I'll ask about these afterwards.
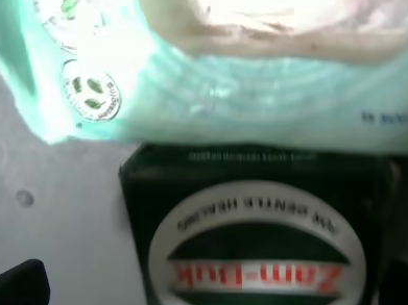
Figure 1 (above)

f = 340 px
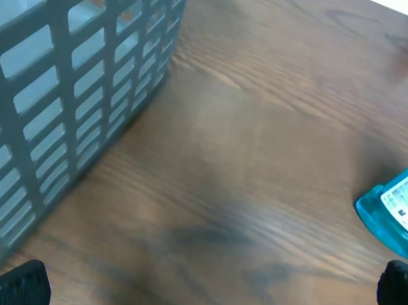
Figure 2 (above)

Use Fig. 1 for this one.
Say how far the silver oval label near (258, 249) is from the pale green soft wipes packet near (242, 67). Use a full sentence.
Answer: A straight line from the silver oval label near (258, 249) to the pale green soft wipes packet near (242, 67) would be 46 millimeters long.
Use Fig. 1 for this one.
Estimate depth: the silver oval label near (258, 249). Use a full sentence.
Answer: The z-distance from the camera to the silver oval label near (258, 249) is 84 millimeters.
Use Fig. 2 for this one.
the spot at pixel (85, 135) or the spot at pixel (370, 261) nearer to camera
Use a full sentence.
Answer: Of the spot at pixel (85, 135) and the spot at pixel (370, 261), the camera is closer to the spot at pixel (85, 135).
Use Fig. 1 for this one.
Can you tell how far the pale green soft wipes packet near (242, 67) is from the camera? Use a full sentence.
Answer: The distance from the camera to the pale green soft wipes packet near (242, 67) comes out to 65 millimeters.
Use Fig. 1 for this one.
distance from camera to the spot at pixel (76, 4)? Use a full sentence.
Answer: The depth of the spot at pixel (76, 4) is 63 millimeters.
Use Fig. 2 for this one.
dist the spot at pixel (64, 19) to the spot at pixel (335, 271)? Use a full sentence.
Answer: The real-world distance between the spot at pixel (64, 19) and the spot at pixel (335, 271) is approximately 298 millimeters.
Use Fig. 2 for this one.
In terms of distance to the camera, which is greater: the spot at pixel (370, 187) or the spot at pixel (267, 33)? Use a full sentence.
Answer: Of the two, the spot at pixel (370, 187) and the spot at pixel (267, 33), the farther is the spot at pixel (267, 33).
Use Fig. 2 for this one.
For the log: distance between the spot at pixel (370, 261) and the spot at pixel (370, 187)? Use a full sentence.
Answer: In the real scene, the spot at pixel (370, 261) and the spot at pixel (370, 187) are separated by 87 millimeters, point to point.
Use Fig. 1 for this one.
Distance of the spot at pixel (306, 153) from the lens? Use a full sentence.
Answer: The distance between the lens and the spot at pixel (306, 153) is 76 millimeters.
